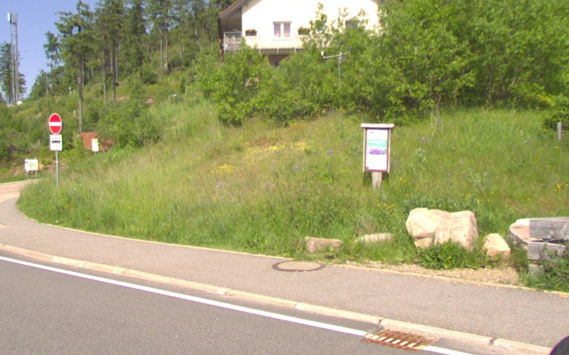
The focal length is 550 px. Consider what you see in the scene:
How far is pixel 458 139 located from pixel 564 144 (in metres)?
2.05

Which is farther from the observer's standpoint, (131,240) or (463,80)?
(463,80)

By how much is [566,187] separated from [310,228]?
4269 millimetres

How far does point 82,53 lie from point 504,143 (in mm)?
69369

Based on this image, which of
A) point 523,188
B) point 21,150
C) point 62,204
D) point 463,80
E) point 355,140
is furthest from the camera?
point 21,150

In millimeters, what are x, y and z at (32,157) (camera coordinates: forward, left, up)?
(65405, 31502, 2365)

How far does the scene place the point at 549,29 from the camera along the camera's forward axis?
1544 cm

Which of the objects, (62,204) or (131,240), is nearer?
(131,240)

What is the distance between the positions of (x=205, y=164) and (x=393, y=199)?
29.7 feet

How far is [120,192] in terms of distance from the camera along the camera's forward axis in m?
14.7

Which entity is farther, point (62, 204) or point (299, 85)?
point (299, 85)

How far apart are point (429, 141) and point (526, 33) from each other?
4.89 m

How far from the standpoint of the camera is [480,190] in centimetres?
1038

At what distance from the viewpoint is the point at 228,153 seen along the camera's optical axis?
1870 centimetres

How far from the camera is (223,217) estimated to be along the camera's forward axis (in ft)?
33.1

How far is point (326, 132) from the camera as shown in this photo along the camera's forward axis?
17919 mm

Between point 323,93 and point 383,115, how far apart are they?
5559mm

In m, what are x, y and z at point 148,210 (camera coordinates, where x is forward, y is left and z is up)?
(13.25, 3.37, -0.79)

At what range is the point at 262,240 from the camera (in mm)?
9334

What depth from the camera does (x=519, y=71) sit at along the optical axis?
57.8 ft

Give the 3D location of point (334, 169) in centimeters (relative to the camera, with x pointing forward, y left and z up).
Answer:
(1322, -118, 18)

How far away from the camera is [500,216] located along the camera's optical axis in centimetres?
890

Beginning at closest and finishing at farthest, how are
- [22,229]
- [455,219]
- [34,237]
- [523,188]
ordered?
[455,219], [523,188], [34,237], [22,229]
